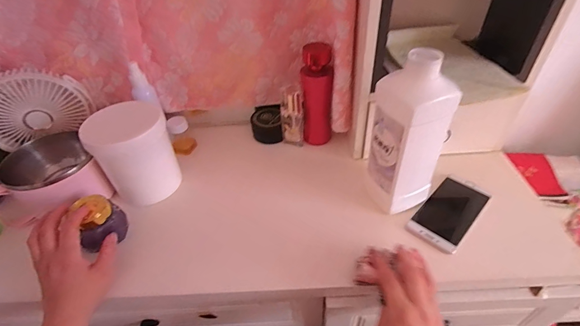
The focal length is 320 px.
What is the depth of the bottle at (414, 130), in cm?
44.1
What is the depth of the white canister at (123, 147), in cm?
52.1
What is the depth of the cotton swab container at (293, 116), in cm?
60.1
